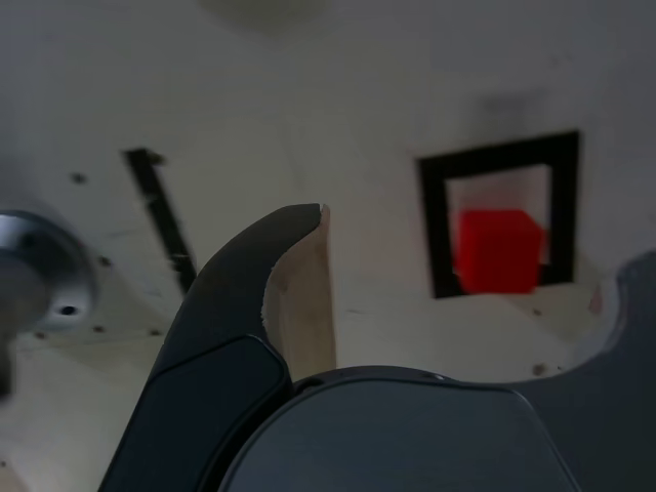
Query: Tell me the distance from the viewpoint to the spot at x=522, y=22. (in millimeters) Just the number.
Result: 214
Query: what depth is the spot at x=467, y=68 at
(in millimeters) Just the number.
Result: 227
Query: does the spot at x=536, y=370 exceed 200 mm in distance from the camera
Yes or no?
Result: yes
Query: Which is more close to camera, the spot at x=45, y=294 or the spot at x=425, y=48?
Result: spot at x=425, y=48
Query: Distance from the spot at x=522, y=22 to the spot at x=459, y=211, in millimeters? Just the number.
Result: 111
